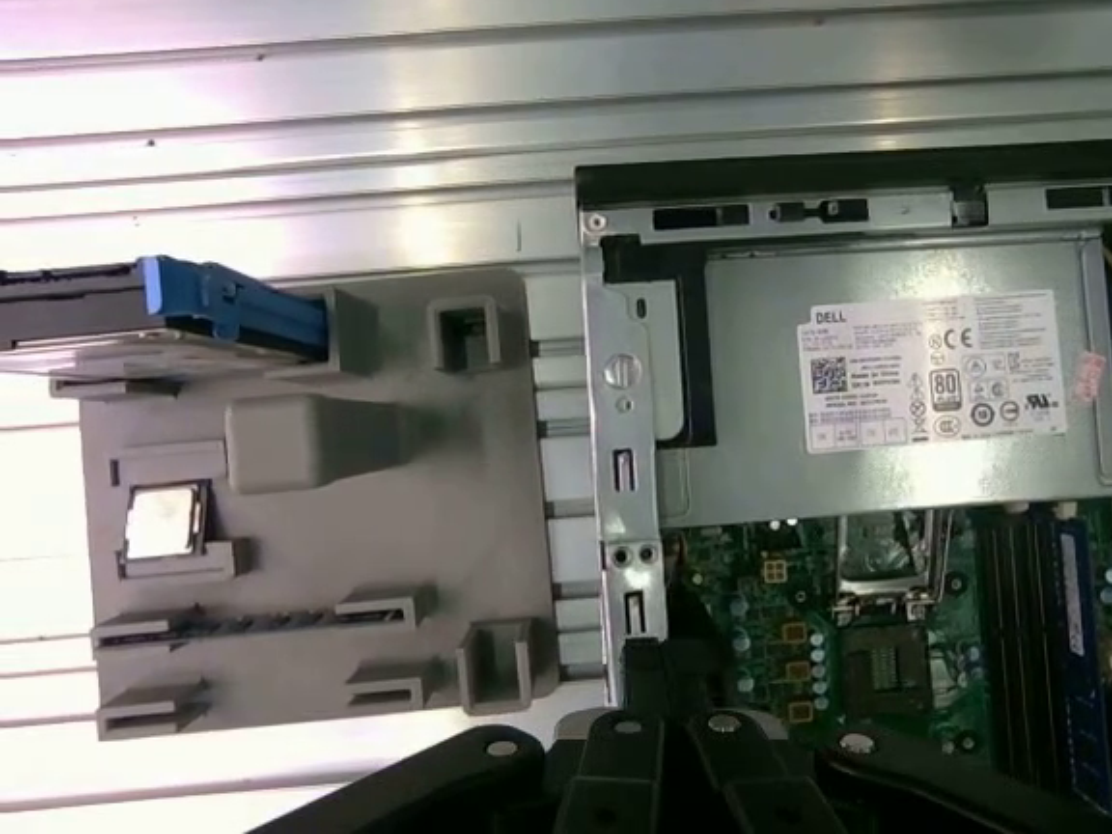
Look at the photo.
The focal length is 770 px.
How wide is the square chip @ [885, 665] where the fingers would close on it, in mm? 40
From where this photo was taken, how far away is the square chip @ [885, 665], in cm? 35.8
